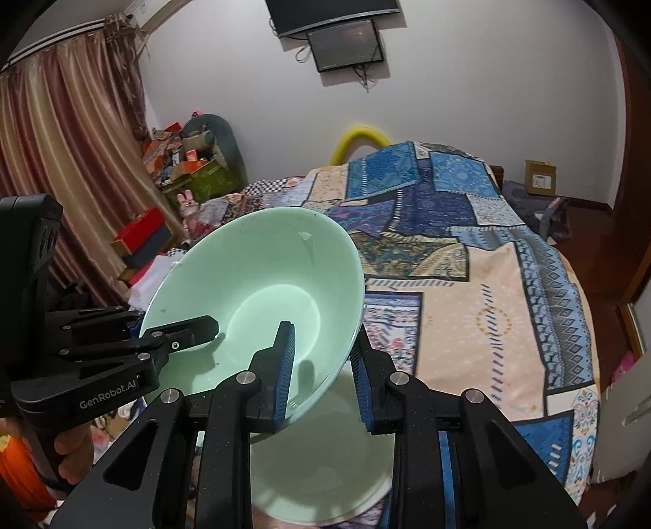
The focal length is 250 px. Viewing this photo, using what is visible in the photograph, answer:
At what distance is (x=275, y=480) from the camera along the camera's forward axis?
192 mm

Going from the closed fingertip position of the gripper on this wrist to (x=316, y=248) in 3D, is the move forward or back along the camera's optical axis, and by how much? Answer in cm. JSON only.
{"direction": "forward", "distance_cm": 2.3}

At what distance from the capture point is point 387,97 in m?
1.203

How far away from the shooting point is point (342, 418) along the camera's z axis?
236mm

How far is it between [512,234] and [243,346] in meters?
0.526

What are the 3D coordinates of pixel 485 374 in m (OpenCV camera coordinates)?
(0.193, 0.121, 0.226)

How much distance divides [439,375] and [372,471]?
13.0 cm

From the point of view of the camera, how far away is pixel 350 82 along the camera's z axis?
1196 mm

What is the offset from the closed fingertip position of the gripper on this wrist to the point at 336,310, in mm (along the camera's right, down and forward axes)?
(9, -15, 6)

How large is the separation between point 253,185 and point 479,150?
138.5 cm

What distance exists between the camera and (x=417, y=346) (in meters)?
0.283

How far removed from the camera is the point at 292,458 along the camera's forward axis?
0.697ft

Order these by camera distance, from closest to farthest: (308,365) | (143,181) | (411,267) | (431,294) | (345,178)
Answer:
(308,365), (431,294), (411,267), (345,178), (143,181)

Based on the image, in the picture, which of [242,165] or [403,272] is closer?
[403,272]

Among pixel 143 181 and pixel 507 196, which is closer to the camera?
pixel 507 196

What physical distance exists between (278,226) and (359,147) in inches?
61.40

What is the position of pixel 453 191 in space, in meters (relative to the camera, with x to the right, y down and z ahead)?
(0.357, -0.209, 0.574)

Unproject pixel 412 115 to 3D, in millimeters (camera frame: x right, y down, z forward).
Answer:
(566, -935, 1232)

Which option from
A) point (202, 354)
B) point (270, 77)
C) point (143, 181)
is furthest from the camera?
point (143, 181)

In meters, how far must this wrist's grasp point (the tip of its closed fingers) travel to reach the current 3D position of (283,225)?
0.078

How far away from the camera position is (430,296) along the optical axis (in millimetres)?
338

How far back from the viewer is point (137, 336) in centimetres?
14.0

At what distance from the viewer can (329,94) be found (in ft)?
4.213

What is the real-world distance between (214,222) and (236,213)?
11.2 centimetres

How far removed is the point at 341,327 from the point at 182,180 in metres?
1.745

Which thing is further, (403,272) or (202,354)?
(403,272)

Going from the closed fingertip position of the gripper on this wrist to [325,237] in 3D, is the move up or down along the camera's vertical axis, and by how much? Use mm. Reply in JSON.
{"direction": "up", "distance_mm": 55}
